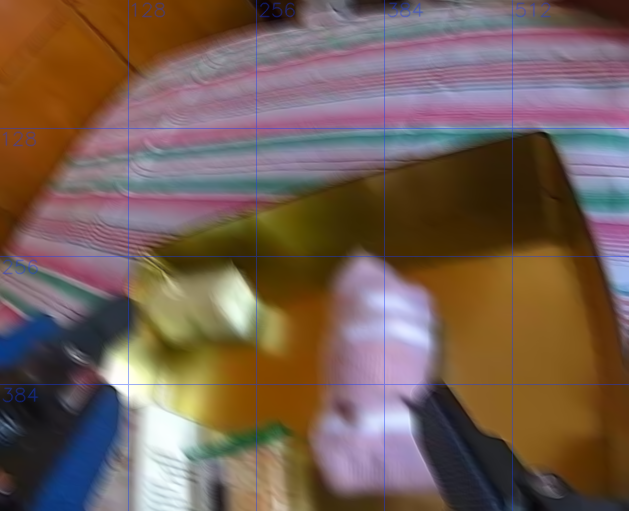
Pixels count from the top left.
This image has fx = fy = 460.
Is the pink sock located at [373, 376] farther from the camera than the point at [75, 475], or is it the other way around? the pink sock located at [373, 376]
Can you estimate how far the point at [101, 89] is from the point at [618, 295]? 89.2 cm
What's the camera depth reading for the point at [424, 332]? 20.4 cm
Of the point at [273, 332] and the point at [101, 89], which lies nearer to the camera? the point at [273, 332]
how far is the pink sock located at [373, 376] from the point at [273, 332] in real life 9.9 cm
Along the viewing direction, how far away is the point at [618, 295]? 18.7 cm
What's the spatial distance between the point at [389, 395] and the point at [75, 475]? 14.3 cm
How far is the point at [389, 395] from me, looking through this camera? 19.3 cm
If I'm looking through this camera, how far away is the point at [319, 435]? 18.6 cm
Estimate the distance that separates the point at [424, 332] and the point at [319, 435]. 6.7 cm
